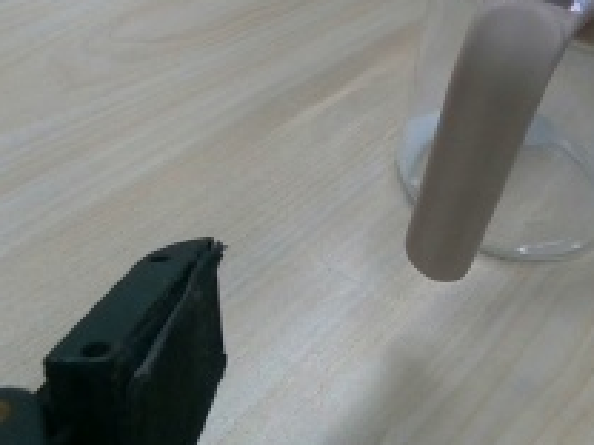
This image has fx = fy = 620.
Looking at this photo, would you say the jar at (569, 129) is nearer to the camera than the beige strap at (481, 138)? Reply YES or NO.
NO
Is the distance from the camera to point (315, 35) greater than the distance to point (532, 318)? Reply YES or NO.
YES
Point (264, 406) or point (466, 55), farther from camera? Use a full sentence.
Checking point (264, 406) against point (466, 55), the farther from the camera turns out to be point (264, 406).
What's the as-the-crow-flies distance from the jar at (569, 129) to the beige strap at (481, 138)? Use a full sentence.
The actual distance between the jar at (569, 129) and the beige strap at (481, 138) is close to 4.4 cm.
what depth is point (575, 146) at
Use a full sentence.
The z-distance from the camera to point (575, 146) is 15.3 cm.
what is distance of point (455, 32) to the camera
Use a full sentence.
The range from the camera to point (455, 32) is 15.2 cm.
Checking: how far is point (415, 380) from my camera right now? Use a full sentence.
Relative to the camera, point (415, 380) sits at a depth of 15.7 cm.
